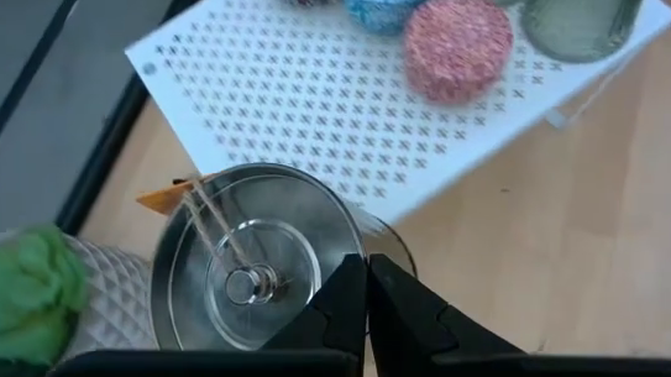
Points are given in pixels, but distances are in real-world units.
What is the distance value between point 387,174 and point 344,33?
0.375 ft

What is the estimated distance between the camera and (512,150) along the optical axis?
415 millimetres

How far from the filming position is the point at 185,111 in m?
0.286

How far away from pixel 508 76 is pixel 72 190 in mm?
444

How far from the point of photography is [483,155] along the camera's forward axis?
0.255 m

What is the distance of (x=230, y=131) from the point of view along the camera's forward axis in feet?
0.908

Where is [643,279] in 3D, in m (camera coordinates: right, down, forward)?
(0.279, 0.083, 0.363)

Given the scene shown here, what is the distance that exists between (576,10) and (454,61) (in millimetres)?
86

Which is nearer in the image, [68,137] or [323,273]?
[323,273]

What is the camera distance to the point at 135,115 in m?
0.471

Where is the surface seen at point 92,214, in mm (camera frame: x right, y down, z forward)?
(-273, 29, 439)

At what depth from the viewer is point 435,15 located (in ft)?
0.801

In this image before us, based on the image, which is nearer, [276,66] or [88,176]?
[276,66]

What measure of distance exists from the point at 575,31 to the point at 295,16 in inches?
7.44

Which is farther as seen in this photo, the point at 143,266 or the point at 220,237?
the point at 143,266

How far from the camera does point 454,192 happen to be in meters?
0.406

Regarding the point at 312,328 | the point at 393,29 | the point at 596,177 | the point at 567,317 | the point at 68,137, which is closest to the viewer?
the point at 312,328

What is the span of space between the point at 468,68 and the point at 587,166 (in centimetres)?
24.8

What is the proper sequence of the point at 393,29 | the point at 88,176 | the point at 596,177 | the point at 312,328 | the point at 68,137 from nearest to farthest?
the point at 312,328
the point at 393,29
the point at 596,177
the point at 88,176
the point at 68,137

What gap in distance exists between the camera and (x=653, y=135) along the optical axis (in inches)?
15.98

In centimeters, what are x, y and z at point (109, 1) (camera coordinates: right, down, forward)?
(-97.8, -80.5, 171.5)

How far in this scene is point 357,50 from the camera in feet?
0.949

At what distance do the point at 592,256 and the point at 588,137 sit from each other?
0.122 meters
